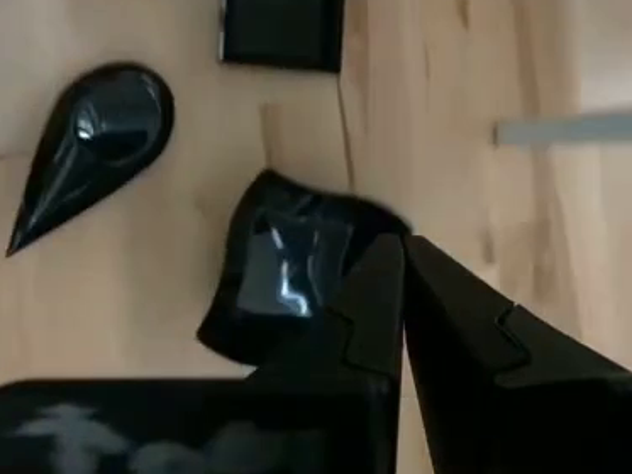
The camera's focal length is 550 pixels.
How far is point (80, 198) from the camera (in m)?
0.241
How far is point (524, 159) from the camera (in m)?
0.347
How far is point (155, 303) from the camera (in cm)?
26.9
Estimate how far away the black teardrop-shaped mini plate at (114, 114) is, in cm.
23.7
